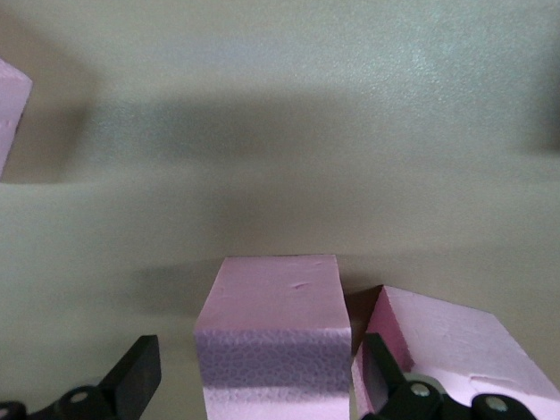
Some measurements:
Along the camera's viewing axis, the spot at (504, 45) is 0.146 m out.
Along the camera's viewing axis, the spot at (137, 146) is 0.176 m out.
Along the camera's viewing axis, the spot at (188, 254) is 0.191 m out.
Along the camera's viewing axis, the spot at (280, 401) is 0.135 m out.
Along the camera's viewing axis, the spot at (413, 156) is 0.163 m out.
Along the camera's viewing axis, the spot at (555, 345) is 0.185 m out.
